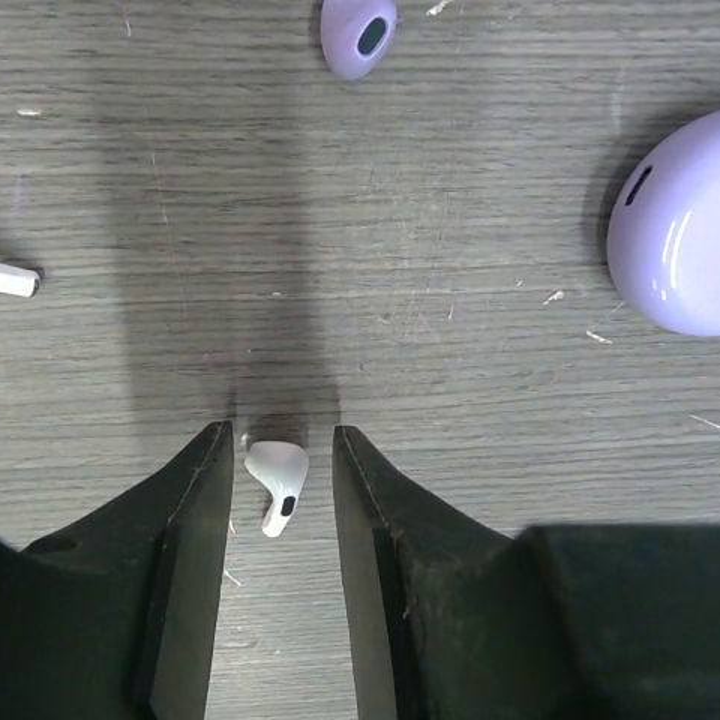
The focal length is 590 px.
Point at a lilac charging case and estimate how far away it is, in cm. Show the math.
Location: (693, 228)
Endpoints: (693, 123), (693, 333)
Apparent size = 333 - 123 = 210 px
True size ≈ 4.5 cm
Depth = focal length × true size / apparent size = 590 × 4.5 / 210 = 12.6 cm
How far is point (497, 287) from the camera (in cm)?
14.4
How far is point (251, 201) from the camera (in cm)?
13.1
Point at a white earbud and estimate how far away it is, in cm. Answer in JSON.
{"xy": [276, 464], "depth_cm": 15.1}
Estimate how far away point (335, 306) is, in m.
0.143
